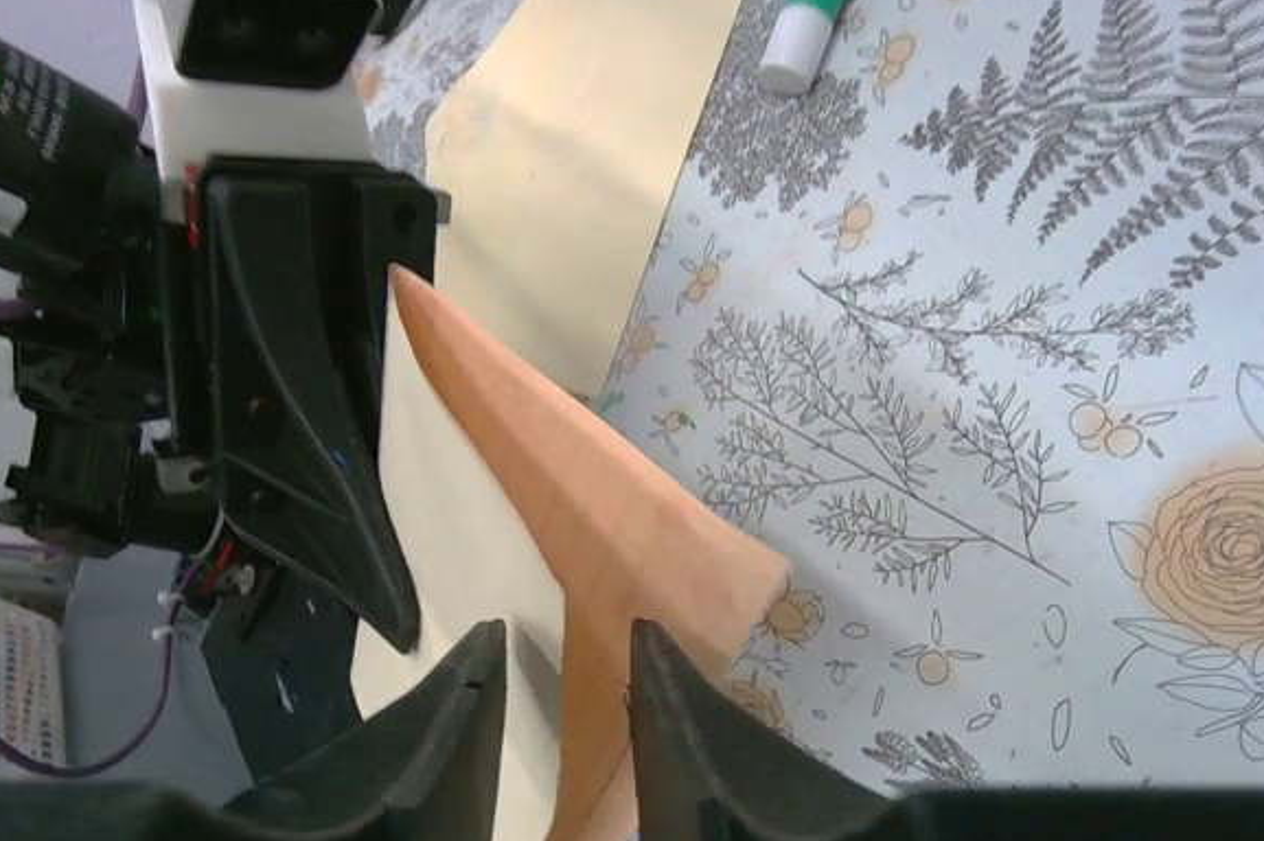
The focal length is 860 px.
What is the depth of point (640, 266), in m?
0.354
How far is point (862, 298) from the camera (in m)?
0.279
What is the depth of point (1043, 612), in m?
0.221
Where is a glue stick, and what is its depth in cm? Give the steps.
Pixel: (796, 51)
Opposite edges: (773, 28), (824, 47)
Apparent span = √((824 - 773)² + (47 - 28)²) = 54 px
True span ≈ 1.9 cm
Depth = focal length × true span / apparent span = 860 × 1.9 / 54 = 30.3 cm
